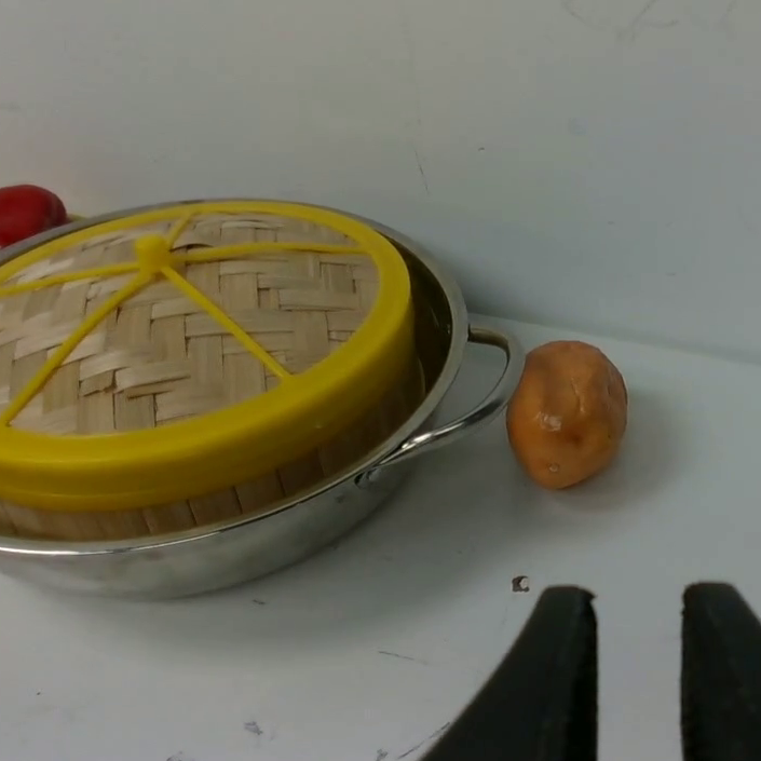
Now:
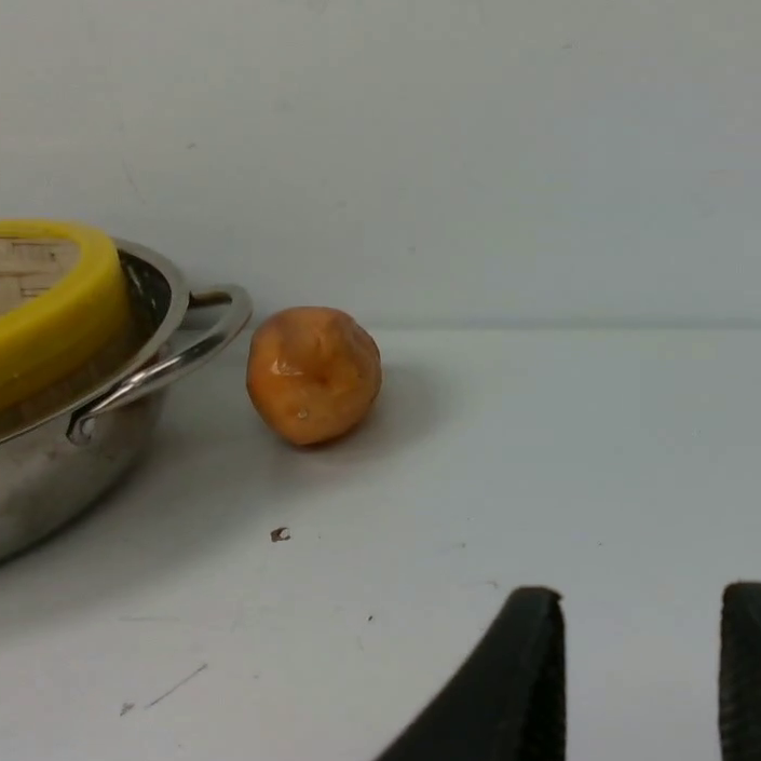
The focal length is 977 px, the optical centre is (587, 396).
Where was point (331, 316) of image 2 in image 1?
[592, 369]
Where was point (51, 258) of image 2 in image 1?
[353, 287]
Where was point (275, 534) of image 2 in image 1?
[516, 583]
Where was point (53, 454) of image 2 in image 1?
[341, 498]
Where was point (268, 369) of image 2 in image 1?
[529, 418]
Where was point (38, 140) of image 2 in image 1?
[342, 116]
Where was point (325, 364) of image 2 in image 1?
[581, 424]
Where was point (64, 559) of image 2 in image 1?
[336, 574]
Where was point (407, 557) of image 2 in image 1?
[629, 643]
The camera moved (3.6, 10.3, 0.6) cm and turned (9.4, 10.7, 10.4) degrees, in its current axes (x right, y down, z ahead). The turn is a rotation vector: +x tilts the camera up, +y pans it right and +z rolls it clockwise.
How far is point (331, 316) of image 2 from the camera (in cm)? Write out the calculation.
In image 1: (592, 369)
Lens distortion: small
Corrected for the turn = (592, 369) rotated by (-9.4, -10.7, -10.4) degrees = (417, 547)
Disparity in y = 547 - 316 = 231 px
Pixels from centre = 547 - 396 = 151 px
Depth = (focal length * move down - pixels from centre * move ahead) / disparity = (977 * 10.3 - 151 * 0.6) / 231 = (10063.1 - 90.6) / 231 = 9972.5 / 231 = 43.2 cm
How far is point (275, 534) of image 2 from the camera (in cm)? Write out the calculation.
In image 1: (516, 583)
Lens distortion: small
Corrected for the turn = (516, 583) rotated by (-9.4, -10.7, -10.4) degrees = (374, 792)
Disparity in y = 792 - 534 = 258 px
Pixels from centre = 792 - 396 = 396 px
Depth = (focal length * move down - pixels from centre * move ahead) / disparity = (977 * 10.3 - 396 * 0.6) / 258 = (10063.1 - 237.6) / 258 = 9825.5 / 258 = 38.1 cm
